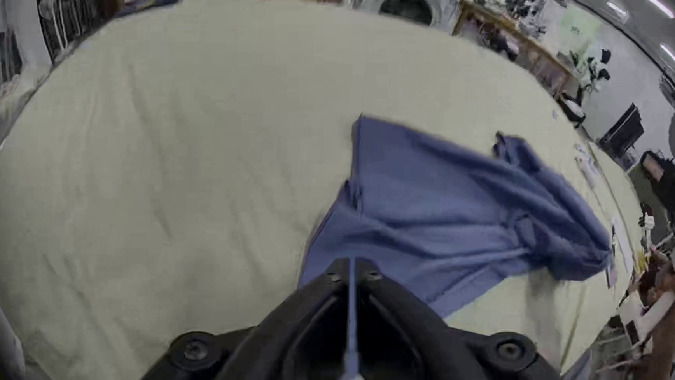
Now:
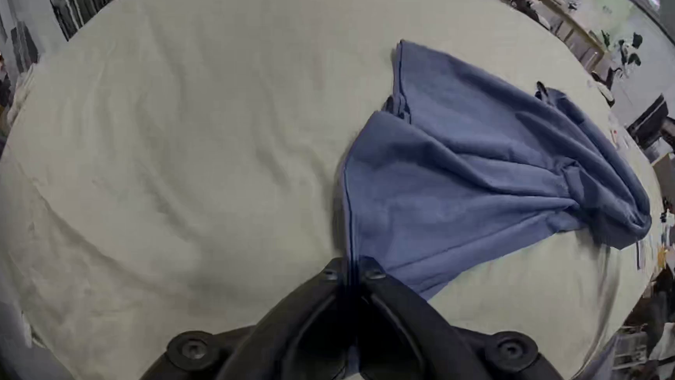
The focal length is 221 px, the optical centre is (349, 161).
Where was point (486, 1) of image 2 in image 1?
[451, 47]
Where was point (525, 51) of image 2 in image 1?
[487, 98]
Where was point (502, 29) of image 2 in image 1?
[465, 77]
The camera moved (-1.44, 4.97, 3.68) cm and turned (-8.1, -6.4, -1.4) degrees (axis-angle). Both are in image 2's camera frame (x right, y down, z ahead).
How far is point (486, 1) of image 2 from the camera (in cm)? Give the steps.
In image 1: (451, 47)
Lens distortion: too large to triangulate
Depth by eye ≈ 56.1 cm
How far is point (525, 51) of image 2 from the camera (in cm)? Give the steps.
In image 1: (487, 98)
Lens distortion: too large to triangulate
Depth by eye ≈ 38.5 cm
